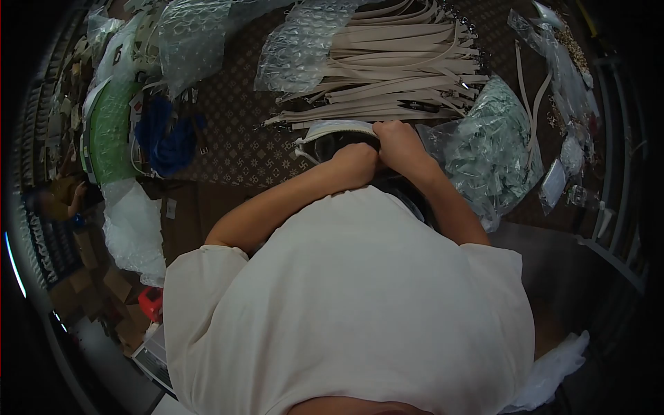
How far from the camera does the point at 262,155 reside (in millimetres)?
535

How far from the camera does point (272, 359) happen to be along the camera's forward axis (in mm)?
126

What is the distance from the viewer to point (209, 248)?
0.818 ft

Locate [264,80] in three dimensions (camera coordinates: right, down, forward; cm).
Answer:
(-16.0, -30.5, 42.4)

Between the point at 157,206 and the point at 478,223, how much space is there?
3.521 feet

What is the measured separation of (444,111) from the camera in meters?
0.418

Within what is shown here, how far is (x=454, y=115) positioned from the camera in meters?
0.419

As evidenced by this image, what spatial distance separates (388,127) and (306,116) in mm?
261

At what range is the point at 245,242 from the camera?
11.26 inches

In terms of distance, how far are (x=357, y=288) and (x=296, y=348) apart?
0.220 feet

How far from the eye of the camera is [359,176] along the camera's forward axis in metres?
0.312

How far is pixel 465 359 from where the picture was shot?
0.373ft

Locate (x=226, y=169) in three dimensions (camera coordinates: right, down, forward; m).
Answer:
(-0.306, -0.113, 0.559)

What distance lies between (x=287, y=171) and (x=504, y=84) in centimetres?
63.1

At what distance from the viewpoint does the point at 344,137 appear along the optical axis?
1.215 feet

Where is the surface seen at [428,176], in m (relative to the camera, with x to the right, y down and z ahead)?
(0.137, -0.045, 0.276)
